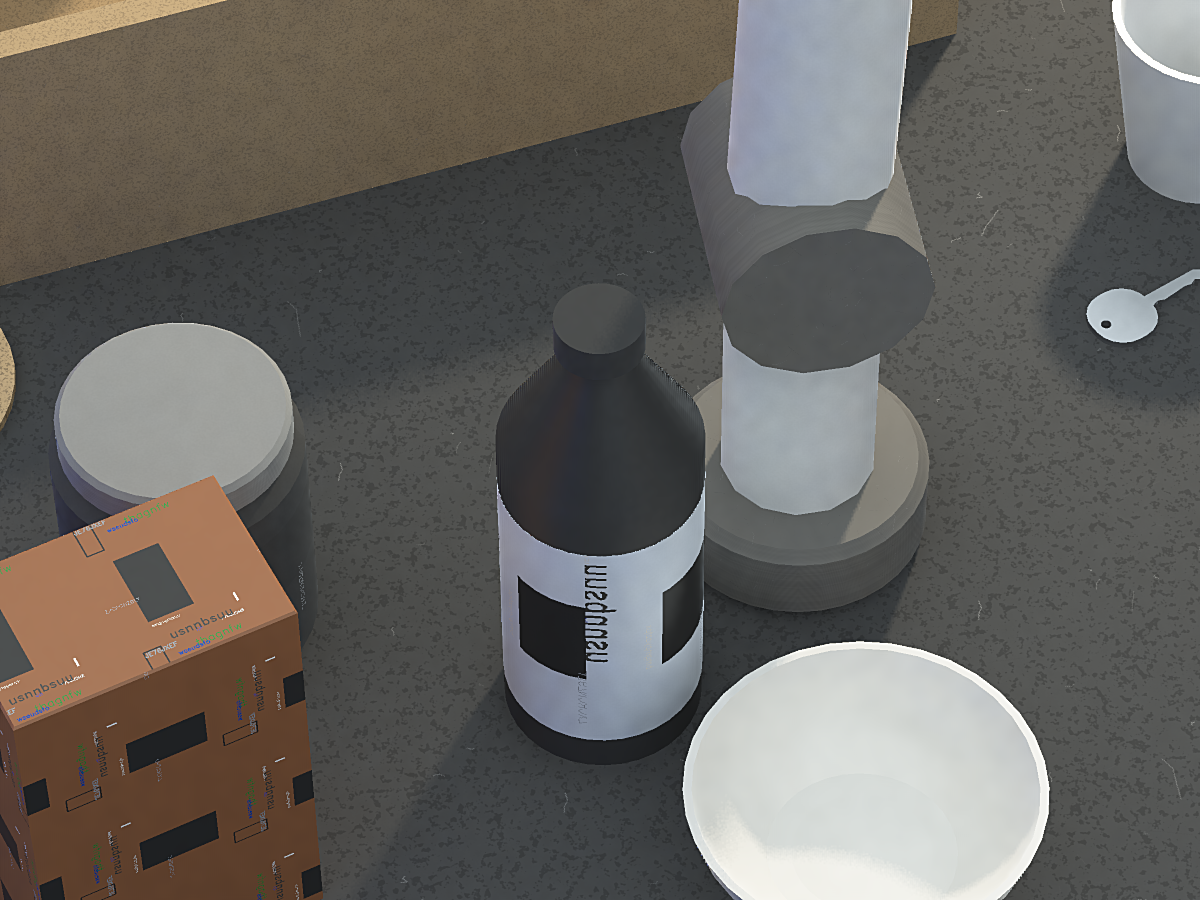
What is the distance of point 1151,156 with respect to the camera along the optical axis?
189.1cm

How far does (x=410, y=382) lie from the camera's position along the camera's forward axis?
185.1cm

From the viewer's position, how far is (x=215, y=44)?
1824mm

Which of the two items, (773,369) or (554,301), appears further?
(554,301)

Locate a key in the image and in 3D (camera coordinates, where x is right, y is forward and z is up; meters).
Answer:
(1132, 312), at (0.199, 1.866, 0.051)

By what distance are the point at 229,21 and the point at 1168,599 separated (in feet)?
1.307

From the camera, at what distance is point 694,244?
189.3cm

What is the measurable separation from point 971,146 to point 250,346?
346mm

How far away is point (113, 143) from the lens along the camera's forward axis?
1845 mm

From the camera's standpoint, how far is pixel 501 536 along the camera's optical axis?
5.520 feet

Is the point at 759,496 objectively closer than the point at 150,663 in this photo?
No

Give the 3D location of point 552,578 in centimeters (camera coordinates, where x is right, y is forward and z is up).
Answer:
(-1.6, 166.5, -4.3)

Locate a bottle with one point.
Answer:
(601, 539)

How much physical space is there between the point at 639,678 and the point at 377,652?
11.4 cm

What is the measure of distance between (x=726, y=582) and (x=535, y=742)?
0.092 meters

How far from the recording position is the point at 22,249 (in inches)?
73.67

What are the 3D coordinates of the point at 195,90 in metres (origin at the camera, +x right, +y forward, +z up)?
(-0.149, 1.839, 0.132)

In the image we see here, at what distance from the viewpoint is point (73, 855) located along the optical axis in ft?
5.304
